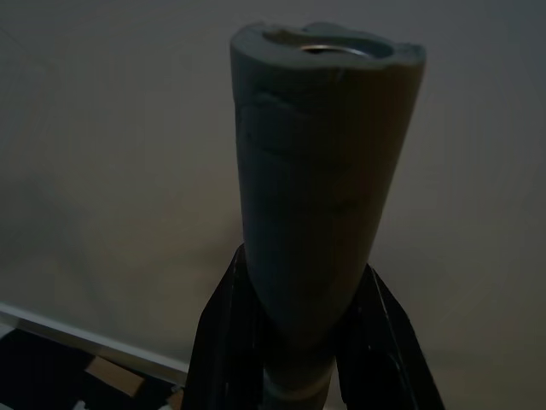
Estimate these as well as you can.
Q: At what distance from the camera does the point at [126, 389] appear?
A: 49.6 centimetres.
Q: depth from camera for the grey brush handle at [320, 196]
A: 5.3 centimetres.
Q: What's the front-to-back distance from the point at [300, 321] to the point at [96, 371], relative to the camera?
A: 44.0 centimetres.
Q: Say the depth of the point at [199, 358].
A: 6.0 centimetres.
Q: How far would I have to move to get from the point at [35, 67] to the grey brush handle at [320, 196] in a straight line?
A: 34.5 centimetres.
